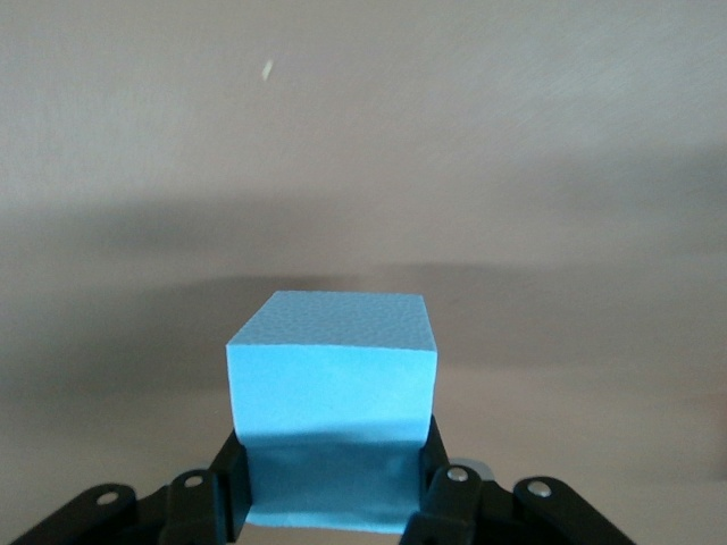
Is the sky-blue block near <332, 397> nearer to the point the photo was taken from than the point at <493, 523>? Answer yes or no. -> no
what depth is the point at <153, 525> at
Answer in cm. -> That's 10.3 cm.
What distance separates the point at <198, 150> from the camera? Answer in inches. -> 9.4 in, roughly.
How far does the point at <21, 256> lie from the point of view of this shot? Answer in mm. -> I'd say 256 mm.
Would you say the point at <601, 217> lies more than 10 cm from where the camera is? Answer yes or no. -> yes
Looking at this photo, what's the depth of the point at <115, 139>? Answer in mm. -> I'd estimate 237 mm.
